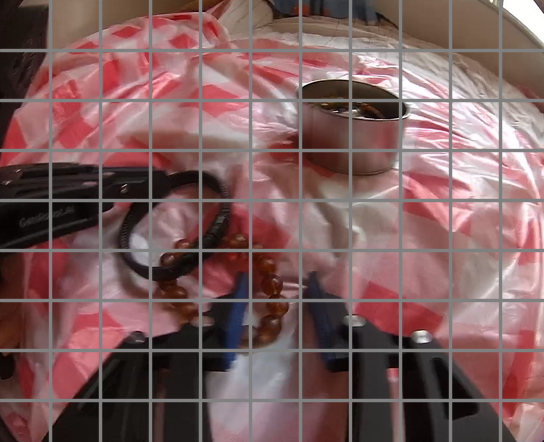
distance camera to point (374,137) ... 0.141 m
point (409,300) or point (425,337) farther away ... point (409,300)
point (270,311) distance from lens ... 0.105 m
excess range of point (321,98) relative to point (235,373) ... 0.109 m
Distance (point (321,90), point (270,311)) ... 0.199 m
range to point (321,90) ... 0.192 m
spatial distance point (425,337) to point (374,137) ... 0.130 m
